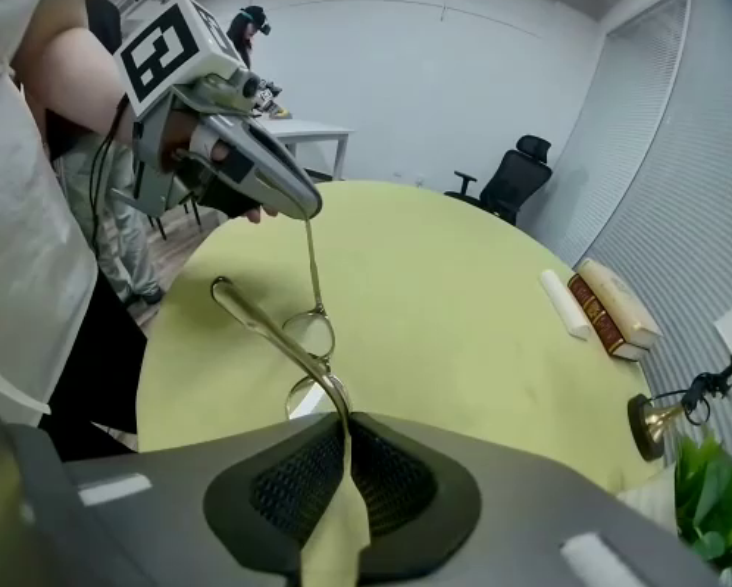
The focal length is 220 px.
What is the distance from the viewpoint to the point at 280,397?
0.166 meters

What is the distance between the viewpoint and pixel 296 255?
30.4 cm

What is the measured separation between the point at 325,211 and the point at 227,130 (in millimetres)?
320

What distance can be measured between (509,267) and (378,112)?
97.05 inches

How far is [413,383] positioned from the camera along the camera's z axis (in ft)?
0.676

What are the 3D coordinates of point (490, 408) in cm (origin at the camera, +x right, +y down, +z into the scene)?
(13.2, 11.9, 20.3)

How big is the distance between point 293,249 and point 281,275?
6.2cm

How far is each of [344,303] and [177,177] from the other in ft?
0.674

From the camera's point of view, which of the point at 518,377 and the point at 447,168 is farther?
the point at 447,168

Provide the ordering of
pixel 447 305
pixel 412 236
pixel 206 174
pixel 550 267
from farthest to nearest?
pixel 550 267 > pixel 412 236 > pixel 447 305 > pixel 206 174

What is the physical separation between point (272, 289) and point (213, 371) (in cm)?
11.5

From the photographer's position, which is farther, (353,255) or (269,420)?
(353,255)

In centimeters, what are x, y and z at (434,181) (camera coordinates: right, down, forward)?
(76.4, -122.9, 226.8)

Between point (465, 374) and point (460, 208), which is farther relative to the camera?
point (460, 208)

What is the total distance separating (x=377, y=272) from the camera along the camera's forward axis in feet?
1.035

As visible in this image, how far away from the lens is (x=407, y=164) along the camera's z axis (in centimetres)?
226.5

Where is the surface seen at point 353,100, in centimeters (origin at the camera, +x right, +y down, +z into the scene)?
(-10.4, -213.9, 201.4)

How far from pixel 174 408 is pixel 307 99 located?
3.217 metres

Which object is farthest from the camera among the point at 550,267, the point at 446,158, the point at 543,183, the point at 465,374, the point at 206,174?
the point at 446,158

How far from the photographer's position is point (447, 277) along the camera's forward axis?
35.2cm

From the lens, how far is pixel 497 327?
0.296 metres

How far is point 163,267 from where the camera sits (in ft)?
3.958

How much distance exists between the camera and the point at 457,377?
8.76 inches
